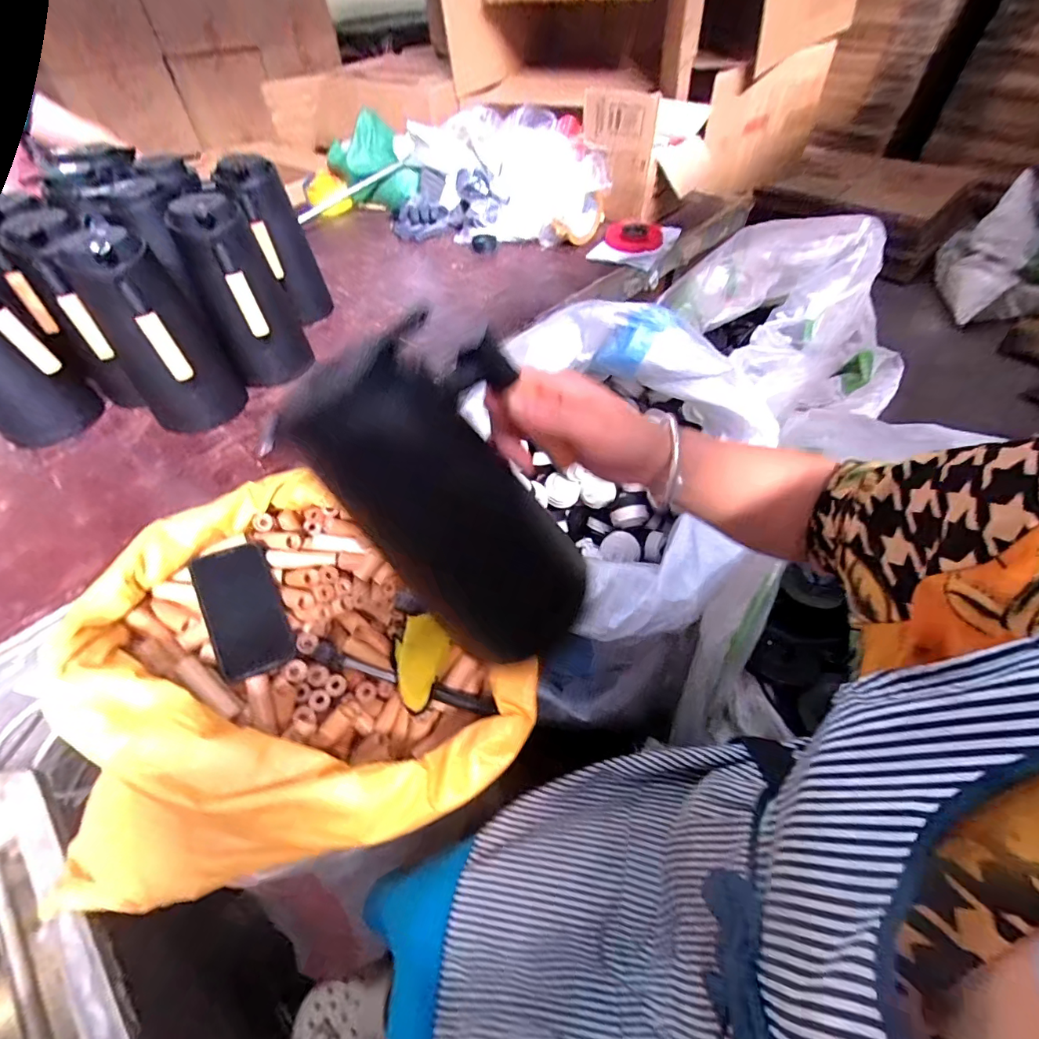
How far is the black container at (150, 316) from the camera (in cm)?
66.1
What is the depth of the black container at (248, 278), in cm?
73.2
